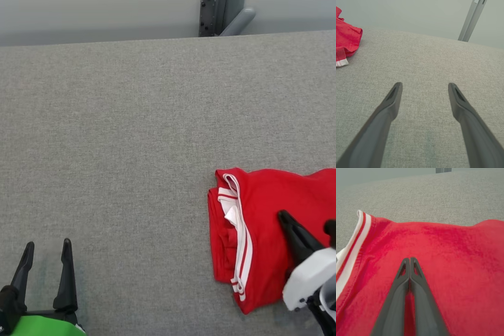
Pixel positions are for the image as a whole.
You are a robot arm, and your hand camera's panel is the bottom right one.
The point at (408, 230) — depth? Reply in plain English.
Answer: Approximately 15.1 cm.
The point at (366, 245) — depth? Reply in plain English.
Answer: Approximately 13.5 cm.
The point at (492, 211) — depth? Reply in plain English.
Answer: Approximately 17.6 cm.
The point at (467, 211) — depth? Reply in plain English.
Answer: Approximately 18.2 cm.
The point at (429, 245) — depth? Reply in plain English.
Answer: Approximately 13.5 cm.
The point at (457, 260) — depth? Reply in plain English.
Answer: Approximately 12.0 cm.
How far from the camera would you say the point at (428, 210) is? Reply in plain English.
Answer: Close to 19.3 cm.
Estimate how far the point at (408, 230) lies from the point at (428, 210) in the physical scene. Reply in plain English.
Answer: I get 6.6 cm.
